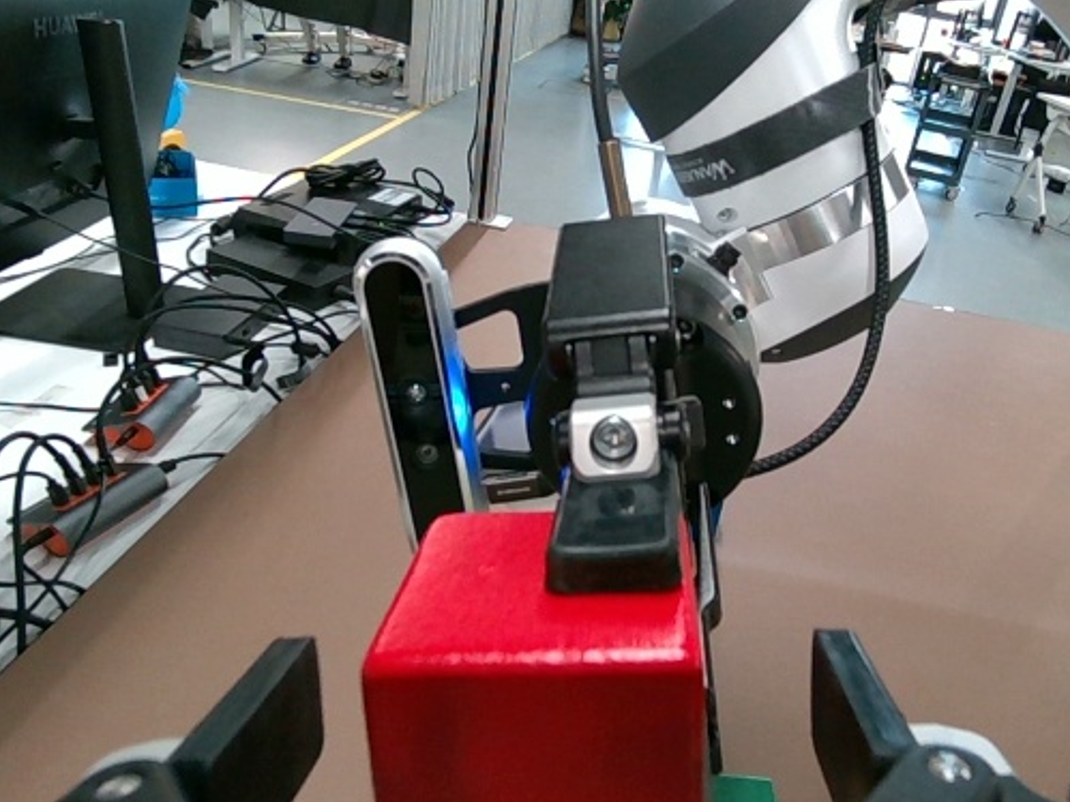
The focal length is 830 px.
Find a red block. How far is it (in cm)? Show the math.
Location: (537, 713)
Opposite edges: (363, 676), (702, 676)
Span in the image = 702 - 363 = 339 px
Physical span ~ 5.3 cm
Distance = focal length * physical span / span in the image = 830 * 5.3 / 339 = 13.0 cm
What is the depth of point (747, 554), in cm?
76.8
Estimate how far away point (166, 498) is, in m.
0.713
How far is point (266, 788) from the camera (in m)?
0.128
